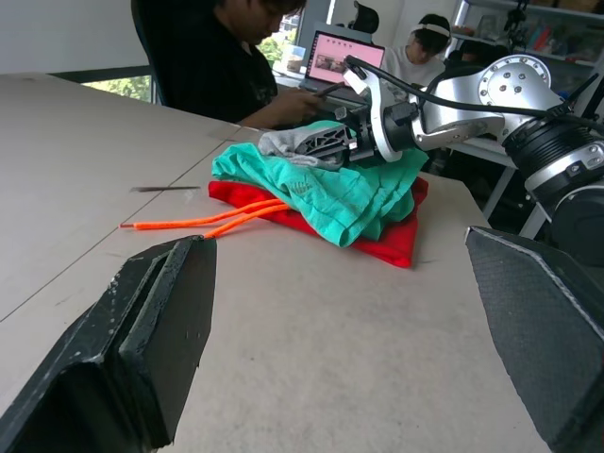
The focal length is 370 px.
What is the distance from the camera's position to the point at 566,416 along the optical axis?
0.208 ft

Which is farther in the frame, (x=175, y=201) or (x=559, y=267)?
(x=175, y=201)

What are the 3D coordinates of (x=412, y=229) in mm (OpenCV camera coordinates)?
(122, 6, 409)

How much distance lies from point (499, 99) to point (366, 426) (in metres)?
0.29

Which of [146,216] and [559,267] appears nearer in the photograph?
[559,267]

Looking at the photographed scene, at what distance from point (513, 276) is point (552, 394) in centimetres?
2.4

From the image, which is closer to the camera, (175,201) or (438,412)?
(438,412)

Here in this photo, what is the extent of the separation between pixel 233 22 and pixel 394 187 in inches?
28.56

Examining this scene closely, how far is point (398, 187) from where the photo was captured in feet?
1.25

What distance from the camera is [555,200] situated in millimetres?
315

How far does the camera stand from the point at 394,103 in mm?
361

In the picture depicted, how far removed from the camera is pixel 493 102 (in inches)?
12.70

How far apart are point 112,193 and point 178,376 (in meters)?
0.33

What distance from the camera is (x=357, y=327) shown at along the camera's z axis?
26.4cm

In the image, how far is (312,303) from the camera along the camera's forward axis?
0.907 ft

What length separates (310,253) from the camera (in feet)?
1.11

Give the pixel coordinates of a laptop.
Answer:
(327, 51)

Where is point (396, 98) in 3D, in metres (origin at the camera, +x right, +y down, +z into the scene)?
(0.096, -0.129, 0.378)
